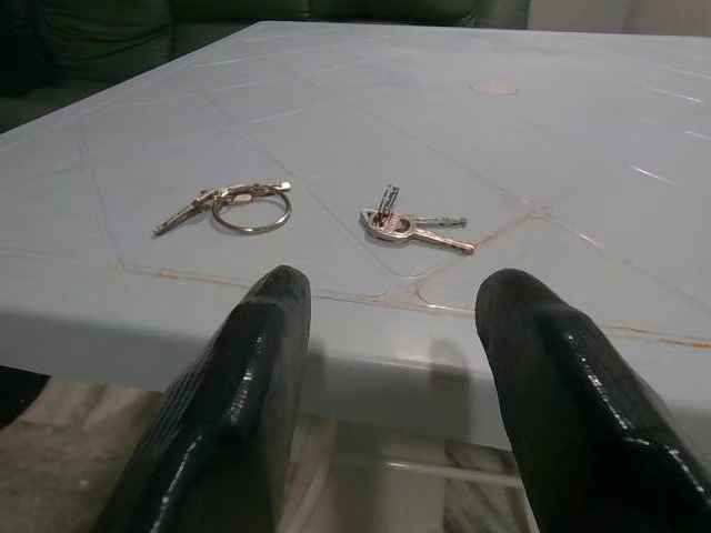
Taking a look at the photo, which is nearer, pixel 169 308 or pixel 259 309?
pixel 259 309

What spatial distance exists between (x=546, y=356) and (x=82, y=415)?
115.1 cm

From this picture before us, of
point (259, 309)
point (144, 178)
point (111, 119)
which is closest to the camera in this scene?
point (259, 309)

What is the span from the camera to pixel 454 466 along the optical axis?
2.910ft

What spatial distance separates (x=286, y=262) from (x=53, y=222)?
0.125 metres

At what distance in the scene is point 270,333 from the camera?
0.228 feet

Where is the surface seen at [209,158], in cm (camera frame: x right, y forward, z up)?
(-9.7, 29.9, 6.7)

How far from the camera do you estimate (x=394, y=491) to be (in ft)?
2.823

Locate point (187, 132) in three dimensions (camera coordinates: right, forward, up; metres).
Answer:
(-0.127, 0.339, 0.095)

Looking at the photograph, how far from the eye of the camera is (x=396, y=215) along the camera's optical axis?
0.769 ft

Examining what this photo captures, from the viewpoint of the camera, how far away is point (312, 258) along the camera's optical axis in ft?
0.677

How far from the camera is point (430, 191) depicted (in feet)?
0.868

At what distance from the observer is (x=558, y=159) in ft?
1.015

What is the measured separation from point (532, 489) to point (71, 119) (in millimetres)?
408

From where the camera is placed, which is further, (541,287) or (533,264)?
(533,264)

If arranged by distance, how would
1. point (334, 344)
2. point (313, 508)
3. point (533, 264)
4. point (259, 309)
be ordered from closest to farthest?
point (259, 309) < point (334, 344) < point (533, 264) < point (313, 508)

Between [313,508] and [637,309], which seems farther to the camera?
[313,508]

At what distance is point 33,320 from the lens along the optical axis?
0.565 ft

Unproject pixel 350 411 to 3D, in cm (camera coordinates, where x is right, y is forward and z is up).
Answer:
(-0.2, 16.3, -5.5)

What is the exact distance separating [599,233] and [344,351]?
6.00 inches

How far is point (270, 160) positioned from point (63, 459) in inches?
36.68

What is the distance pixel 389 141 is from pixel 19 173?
239 mm

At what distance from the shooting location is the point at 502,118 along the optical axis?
38.4cm
